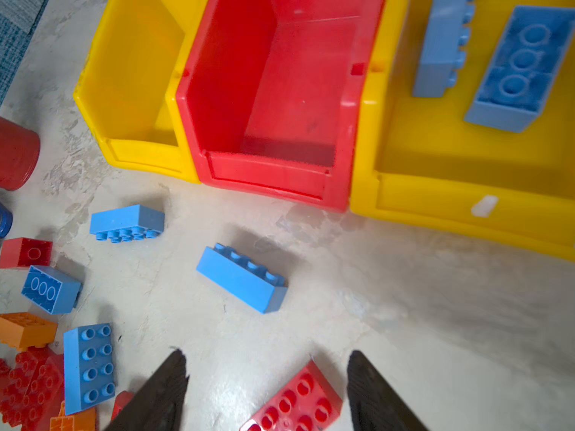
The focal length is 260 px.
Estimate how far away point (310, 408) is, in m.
0.166
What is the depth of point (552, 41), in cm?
14.5
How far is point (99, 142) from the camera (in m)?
0.250
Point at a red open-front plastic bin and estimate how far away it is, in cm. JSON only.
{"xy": [263, 184], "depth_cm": 19.2}
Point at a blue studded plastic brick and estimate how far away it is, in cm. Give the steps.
Pixel: (242, 277)
Edges: (233, 294), (252, 261)
Span in the image = √((252 - 233)² + (294 - 261)²) = 38 px
Real span ≈ 2.6 cm
Depth = focal length × real span / span in the image = 260 × 2.6 / 38 = 17.8 cm
